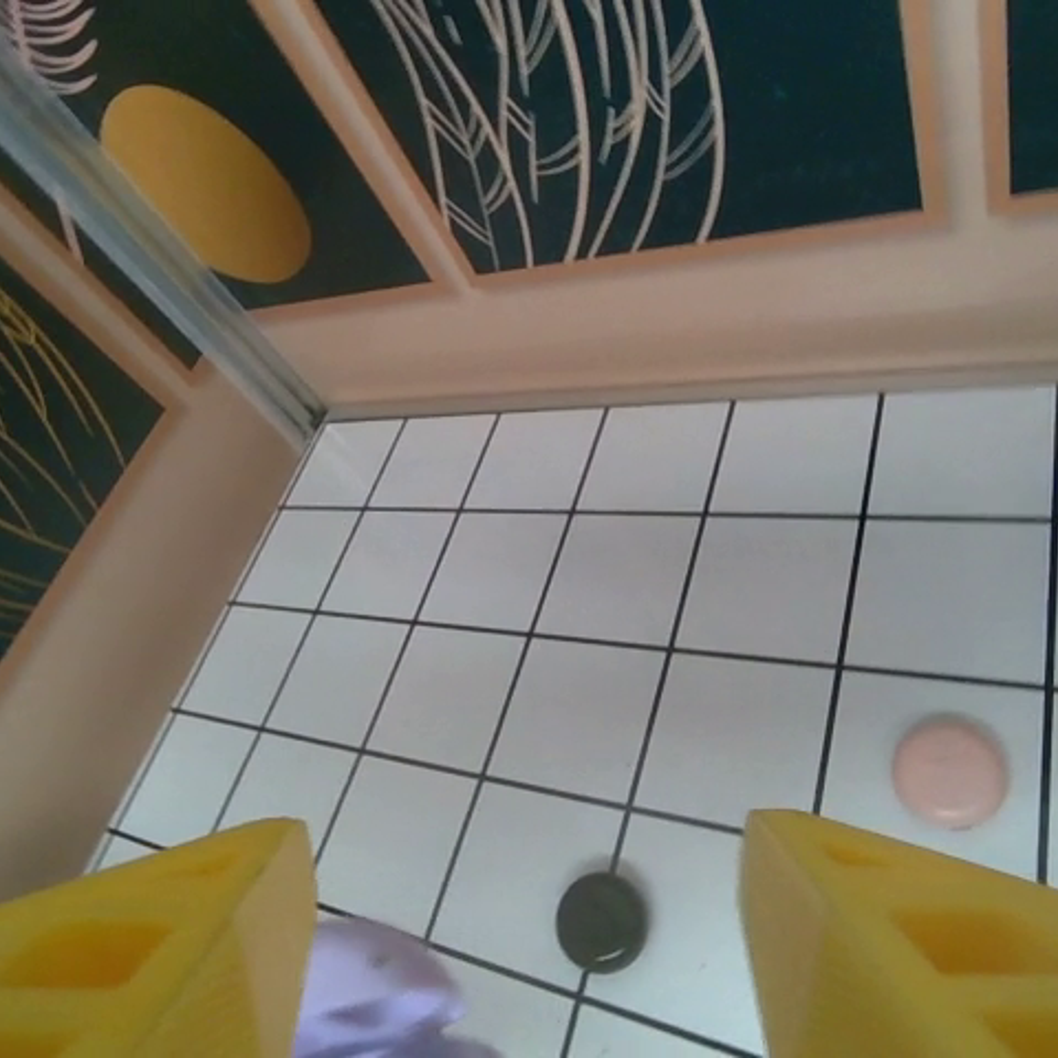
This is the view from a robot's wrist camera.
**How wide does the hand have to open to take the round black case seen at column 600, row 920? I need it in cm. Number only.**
4.7

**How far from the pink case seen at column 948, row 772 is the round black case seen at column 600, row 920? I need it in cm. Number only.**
18.7

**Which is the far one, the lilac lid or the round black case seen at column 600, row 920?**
round black case

